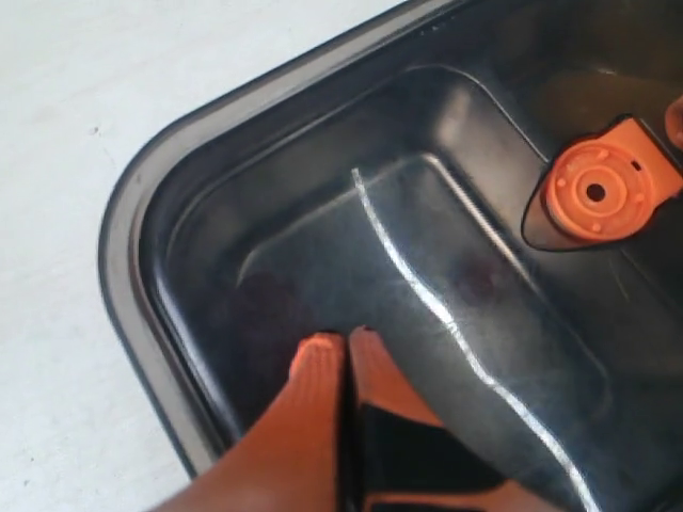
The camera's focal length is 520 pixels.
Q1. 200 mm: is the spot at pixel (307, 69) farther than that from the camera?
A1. no

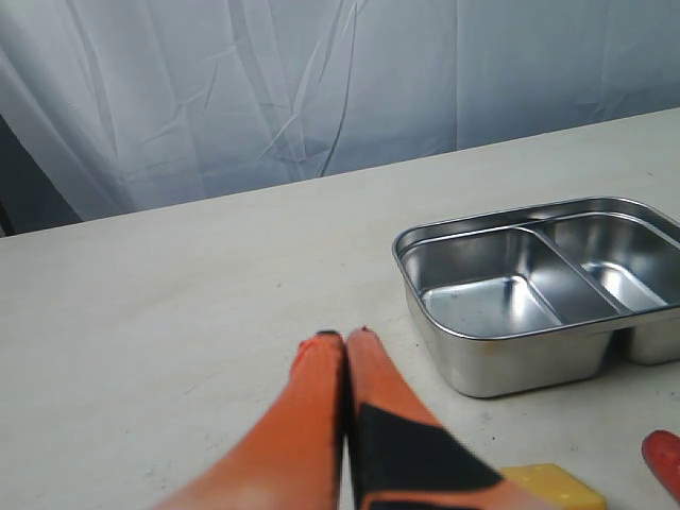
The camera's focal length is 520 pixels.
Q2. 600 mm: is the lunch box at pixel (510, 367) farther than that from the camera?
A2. no

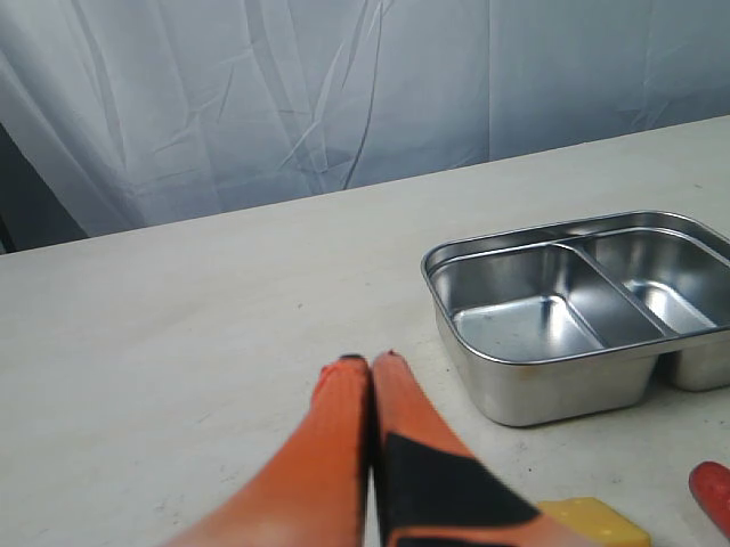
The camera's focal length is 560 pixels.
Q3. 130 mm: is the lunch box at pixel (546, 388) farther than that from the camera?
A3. yes

